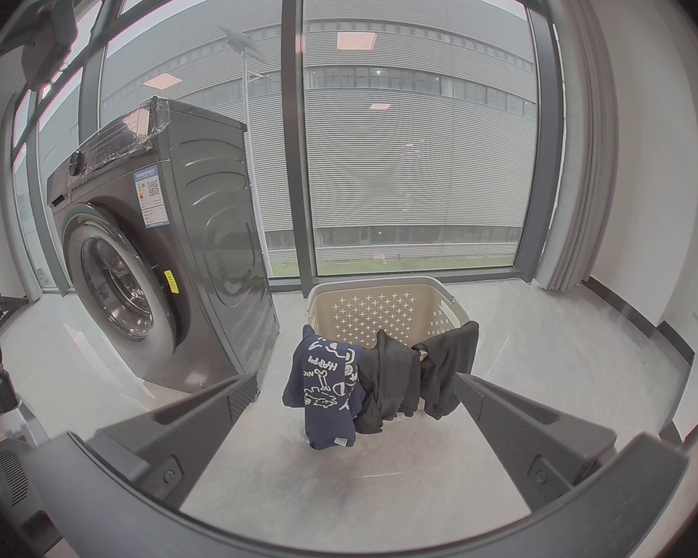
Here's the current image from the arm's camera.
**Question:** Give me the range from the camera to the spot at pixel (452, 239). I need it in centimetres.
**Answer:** Maybe 120.8 centimetres.

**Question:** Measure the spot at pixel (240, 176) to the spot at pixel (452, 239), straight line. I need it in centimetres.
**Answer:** It comes to 117.8 centimetres.

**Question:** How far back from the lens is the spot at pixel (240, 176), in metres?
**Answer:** Depth: 0.552 metres.

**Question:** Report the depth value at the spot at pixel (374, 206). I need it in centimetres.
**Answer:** The depth is 109.1 centimetres.

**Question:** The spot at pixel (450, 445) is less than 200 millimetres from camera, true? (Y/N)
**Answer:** N

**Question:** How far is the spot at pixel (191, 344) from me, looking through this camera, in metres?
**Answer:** Close to 0.453 metres.

